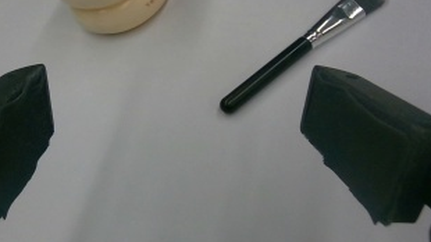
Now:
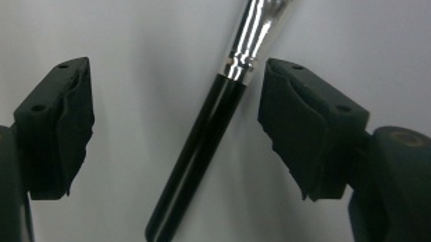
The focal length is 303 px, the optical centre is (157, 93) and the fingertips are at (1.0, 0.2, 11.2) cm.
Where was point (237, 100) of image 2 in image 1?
[302, 54]
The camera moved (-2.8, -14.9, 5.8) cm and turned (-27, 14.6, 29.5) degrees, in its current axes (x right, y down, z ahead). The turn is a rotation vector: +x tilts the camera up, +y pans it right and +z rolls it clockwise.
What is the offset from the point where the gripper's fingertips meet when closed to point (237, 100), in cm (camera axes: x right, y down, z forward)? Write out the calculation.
In image 1: (302, 54)
Lens distortion: small
Corrected for the turn = (302, 54) rotated by (27, -14.6, -29.5) degrees = (158, -161)
Shift in y = -161 - 100 = -261 px
Pixels from centre = -161 - 93 = -254 px
Depth = (focal length * move down - pixels from centre * move ahead) / shift = (303 * (-14.9) - (-254) * 5.8) / (-261) = (-4514.7 - (-1473.2)) / (-261) = -3041.5 / (-261) = 11.7 cm
Right of the camera = (x - centre x) * depth / focal length = (237 - 157) * 11.7 / 303 = 3.1 cm
Down from the camera = (y - centre y) * depth / focal length = (100 - 93) * 11.7 / 303 = 0.3 cm
Offset = (right, down, depth) - fingertips = (3.1, 0.3, 11.7) - (1.0, 0.2, 11.2) = (2.1, 0.1, 0.5) cm
Between the fingers? maybe
